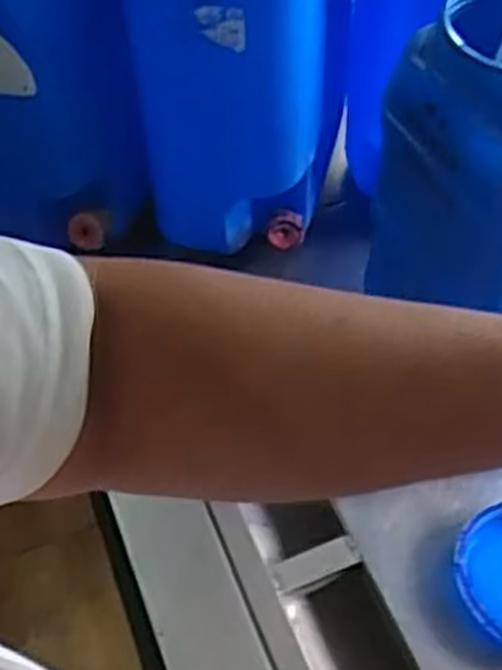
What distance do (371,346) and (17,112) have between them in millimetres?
605

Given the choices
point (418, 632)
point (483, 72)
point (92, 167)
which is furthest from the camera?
point (92, 167)

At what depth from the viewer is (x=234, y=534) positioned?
772 mm

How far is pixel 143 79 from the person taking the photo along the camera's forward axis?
0.787m

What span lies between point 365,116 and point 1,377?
2.574ft

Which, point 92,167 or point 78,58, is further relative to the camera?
point 92,167

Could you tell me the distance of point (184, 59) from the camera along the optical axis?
0.752 m

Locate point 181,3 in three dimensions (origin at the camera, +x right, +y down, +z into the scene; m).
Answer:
(-0.057, -0.272, 0.706)

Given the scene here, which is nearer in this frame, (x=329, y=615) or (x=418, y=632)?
(x=418, y=632)

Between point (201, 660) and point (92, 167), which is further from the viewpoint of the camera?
point (92, 167)

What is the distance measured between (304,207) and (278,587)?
377 mm

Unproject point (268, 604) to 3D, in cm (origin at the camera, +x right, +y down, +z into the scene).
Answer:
(1.3, 21.8, 74.7)

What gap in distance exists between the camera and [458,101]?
52.7cm

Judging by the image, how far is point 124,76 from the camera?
0.789 meters

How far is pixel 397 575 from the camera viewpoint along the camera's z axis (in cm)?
75.7

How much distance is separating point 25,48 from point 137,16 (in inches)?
4.35

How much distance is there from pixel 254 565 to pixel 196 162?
1.225 ft

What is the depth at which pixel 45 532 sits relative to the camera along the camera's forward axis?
1.382 meters

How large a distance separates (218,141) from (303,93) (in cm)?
9.8

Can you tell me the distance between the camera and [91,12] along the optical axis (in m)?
0.737

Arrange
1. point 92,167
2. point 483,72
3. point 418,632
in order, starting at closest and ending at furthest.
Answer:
point 483,72
point 418,632
point 92,167

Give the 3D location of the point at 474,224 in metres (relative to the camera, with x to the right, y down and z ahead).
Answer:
(0.142, -0.071, 0.571)

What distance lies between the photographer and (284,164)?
84.2 centimetres
